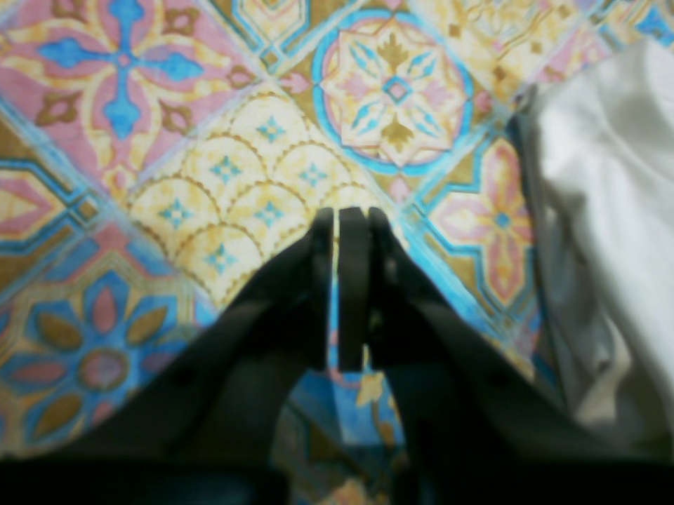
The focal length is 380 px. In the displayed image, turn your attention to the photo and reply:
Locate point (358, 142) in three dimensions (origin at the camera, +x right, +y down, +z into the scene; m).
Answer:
(0.011, -0.053, 0.186)

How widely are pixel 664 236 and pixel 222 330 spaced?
0.229m

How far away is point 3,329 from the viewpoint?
14.6cm

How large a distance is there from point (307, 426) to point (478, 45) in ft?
0.704

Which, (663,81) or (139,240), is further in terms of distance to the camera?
(663,81)

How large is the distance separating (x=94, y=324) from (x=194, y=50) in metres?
0.124

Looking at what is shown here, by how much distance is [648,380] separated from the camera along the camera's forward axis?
0.581ft

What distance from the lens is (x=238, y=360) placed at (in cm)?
6.9

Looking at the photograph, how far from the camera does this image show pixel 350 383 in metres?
0.174

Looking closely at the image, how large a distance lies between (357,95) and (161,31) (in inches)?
3.58

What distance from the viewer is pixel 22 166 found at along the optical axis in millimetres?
154

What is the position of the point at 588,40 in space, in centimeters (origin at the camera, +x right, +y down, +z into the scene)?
(15.3, -12.9, 22.6)

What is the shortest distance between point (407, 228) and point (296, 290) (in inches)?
4.34

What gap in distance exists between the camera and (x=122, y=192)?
0.161 metres

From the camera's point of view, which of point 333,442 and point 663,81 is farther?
point 663,81

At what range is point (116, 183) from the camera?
0.527 feet

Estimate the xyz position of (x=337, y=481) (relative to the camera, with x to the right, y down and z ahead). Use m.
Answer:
(0.000, 0.102, 0.168)

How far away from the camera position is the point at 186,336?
0.160 meters

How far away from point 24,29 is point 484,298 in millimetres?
236

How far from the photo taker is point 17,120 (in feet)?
0.508
